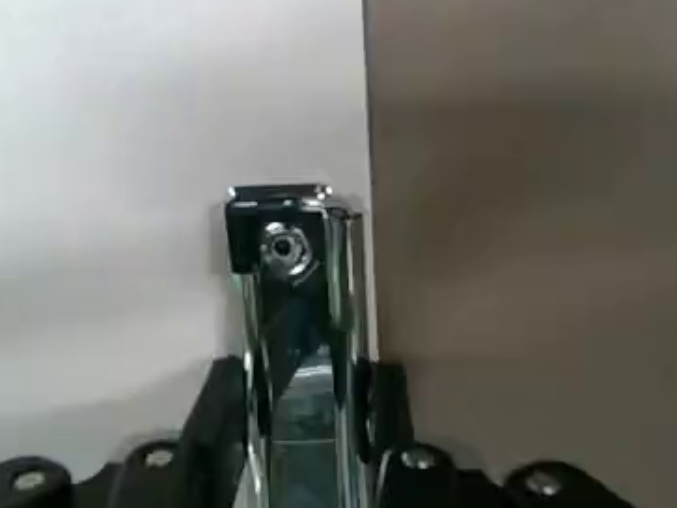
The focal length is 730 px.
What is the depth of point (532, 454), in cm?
15.9
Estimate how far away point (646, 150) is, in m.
0.147
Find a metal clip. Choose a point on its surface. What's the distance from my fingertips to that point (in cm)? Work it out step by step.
Where the fingertips would meet: pixel (311, 400), depth: about 15.6 cm
Metal clip: pixel (295, 238), depth: about 13.5 cm
Forward = object depth - fingertip depth = 13.5 - 15.6 = -2.1 cm
Right of the fingertips: about -0.2 cm
Down from the fingertips: about -3.7 cm
Straight-line distance = sqrt(forward^2 + right^2 + down^2) = sqrt((-2.1)^2 + (-0.2)^2 + (-3.7)^2) = 4.3 cm
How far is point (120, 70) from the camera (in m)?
0.148
